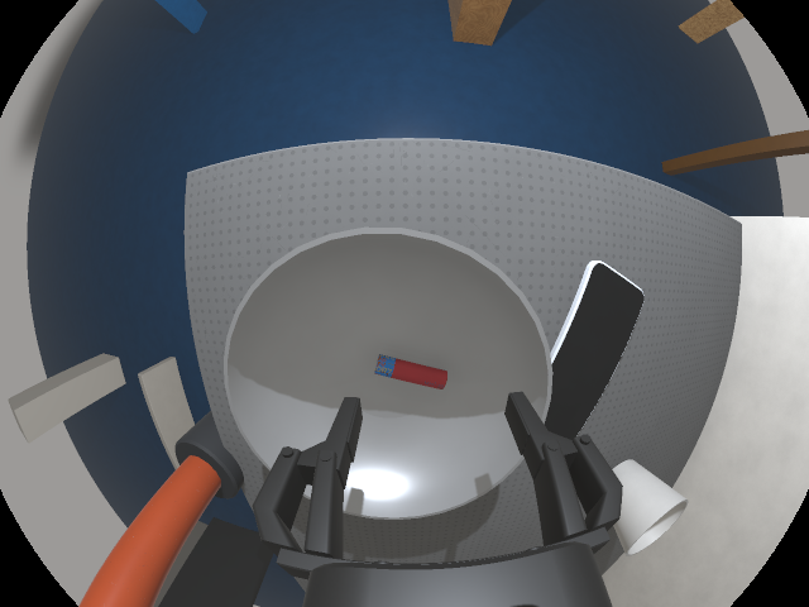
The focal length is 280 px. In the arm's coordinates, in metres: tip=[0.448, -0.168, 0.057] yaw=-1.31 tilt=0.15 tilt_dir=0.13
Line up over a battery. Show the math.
Battery: pixel (411, 372)
Going straight down, the gripper lands at: (425, 353)
Gap right in the picture ≈ -0.011 m
Gap up in the picture ≈ -0.009 m
Picture right, in the arm's axes = (cos(yaw), sin(yaw)) = (cos(-1.31), sin(-1.31)) = (0.258, -0.966)
Picture up, in the arm's axes = (-sin(yaw), cos(yaw)) = (0.966, 0.258)
Move = gap right × picture right + gap up × picture up = -0.011 × (0.258, -0.966) + (-0.009) × (0.966, 0.258) = (-0.012, 0.008) m
New position = tip + move = (0.448, -0.168) + (-0.012, 0.008) = (0.436, -0.160) m
Distance to move = √((-0.012)² + 0.008²) = 0.014 m
Already lined up (within 0.02 m)? 0.014 < 0.02, so yes
